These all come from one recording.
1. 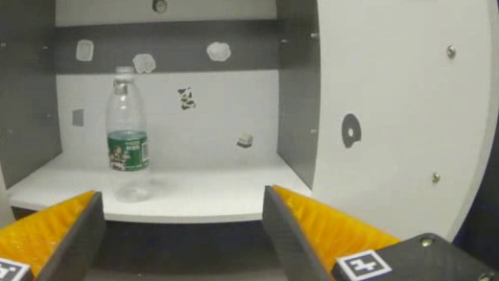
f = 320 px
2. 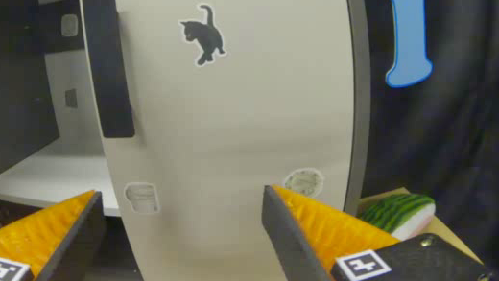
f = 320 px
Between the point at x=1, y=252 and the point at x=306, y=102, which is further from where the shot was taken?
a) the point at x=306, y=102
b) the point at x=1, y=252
a

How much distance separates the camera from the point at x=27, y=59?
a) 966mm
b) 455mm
b

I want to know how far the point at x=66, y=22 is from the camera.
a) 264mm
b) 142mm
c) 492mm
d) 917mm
c

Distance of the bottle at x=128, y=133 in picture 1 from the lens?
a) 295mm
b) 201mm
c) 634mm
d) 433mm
d

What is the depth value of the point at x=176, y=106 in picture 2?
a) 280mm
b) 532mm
a

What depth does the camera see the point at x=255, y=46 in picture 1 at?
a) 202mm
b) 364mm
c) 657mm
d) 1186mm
c

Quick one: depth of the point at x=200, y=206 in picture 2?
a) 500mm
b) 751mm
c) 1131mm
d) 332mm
d

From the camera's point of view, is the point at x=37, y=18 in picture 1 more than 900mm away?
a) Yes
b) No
b

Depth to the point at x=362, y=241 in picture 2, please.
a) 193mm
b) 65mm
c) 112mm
c

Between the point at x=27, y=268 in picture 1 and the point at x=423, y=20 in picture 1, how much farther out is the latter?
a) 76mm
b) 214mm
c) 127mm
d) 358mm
c

